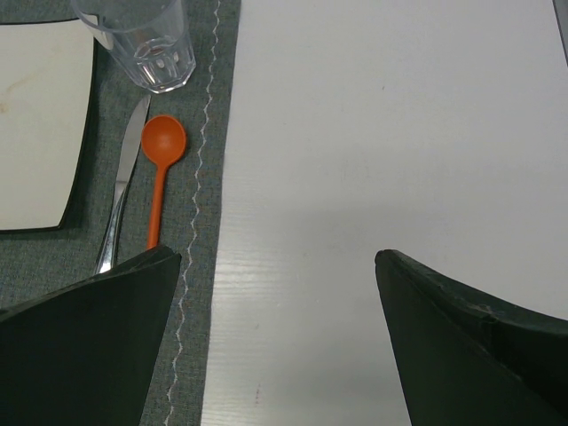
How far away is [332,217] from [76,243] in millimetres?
220

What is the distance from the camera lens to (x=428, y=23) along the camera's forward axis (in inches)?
14.25

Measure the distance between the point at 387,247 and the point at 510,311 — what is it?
0.219 metres

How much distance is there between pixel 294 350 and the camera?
27.4 cm

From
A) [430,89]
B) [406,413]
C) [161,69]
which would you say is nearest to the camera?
[406,413]

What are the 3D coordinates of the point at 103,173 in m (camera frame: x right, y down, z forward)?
(-0.161, -0.033, 0.313)

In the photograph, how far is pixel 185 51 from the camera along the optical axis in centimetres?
30.7

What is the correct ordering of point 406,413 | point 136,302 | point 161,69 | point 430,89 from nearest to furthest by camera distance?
point 136,302, point 406,413, point 161,69, point 430,89

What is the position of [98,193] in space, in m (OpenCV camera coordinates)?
(-0.163, -0.015, 0.308)

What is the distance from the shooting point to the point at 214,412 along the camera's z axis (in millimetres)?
260

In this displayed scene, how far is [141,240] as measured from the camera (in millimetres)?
296

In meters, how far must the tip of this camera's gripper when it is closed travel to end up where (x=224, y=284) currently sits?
0.151

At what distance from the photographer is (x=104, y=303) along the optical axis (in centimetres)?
8.7

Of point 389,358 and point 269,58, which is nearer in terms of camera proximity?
point 389,358

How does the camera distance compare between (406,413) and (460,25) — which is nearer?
(406,413)

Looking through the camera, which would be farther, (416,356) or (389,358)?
(389,358)

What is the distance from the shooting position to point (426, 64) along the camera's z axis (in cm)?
34.8

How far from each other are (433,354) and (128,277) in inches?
3.53

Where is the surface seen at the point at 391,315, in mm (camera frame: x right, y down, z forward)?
(41, 40, 131)

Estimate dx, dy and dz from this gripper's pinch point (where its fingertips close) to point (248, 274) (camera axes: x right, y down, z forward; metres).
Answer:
(-0.025, 0.035, 0.140)

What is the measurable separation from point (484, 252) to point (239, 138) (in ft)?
0.780

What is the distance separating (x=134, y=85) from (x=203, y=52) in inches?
2.97

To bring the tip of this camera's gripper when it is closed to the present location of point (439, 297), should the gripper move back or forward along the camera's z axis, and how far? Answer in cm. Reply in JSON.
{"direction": "back", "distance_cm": 5.7}

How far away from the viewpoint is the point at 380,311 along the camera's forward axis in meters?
0.282

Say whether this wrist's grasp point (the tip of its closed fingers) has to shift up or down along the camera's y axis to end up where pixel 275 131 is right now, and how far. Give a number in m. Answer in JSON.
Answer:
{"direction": "up", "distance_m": 0.092}

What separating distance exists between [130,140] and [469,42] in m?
0.353

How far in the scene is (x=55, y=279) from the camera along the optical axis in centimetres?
28.7
